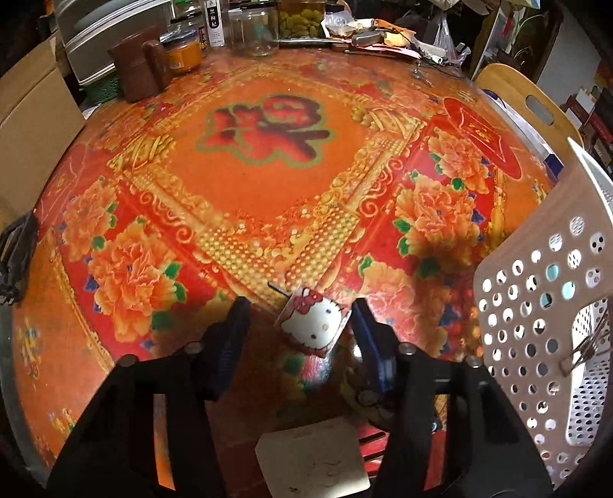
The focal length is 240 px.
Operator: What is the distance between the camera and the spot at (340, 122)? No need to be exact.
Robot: 23 cm
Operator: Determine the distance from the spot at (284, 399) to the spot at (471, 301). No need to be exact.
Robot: 15 cm
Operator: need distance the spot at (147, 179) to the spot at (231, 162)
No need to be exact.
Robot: 9 cm
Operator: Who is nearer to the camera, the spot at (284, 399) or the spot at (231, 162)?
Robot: The spot at (284, 399)
